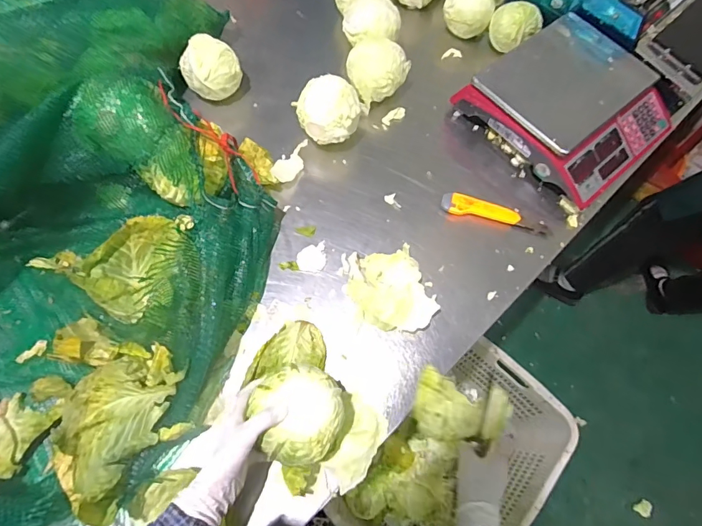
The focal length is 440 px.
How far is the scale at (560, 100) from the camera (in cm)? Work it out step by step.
Edges: (503, 55), (631, 167)
Real size ≈ 33.1 cm
Size in pixels = √((631 − 503)² + (167 − 55)²) = 170 px
Distance = focal length × real size / size in pixels = 440 × 33.1 / 170 = 85.7 cm
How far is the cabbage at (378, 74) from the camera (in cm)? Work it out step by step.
Edges: (359, 40), (394, 94)
Real size ≈ 12.5 cm
Size in pixels = √((394 − 359)² + (94 − 40)²) = 64 px
Distance = focal length × real size / size in pixels = 440 × 12.5 / 64 = 85.9 cm
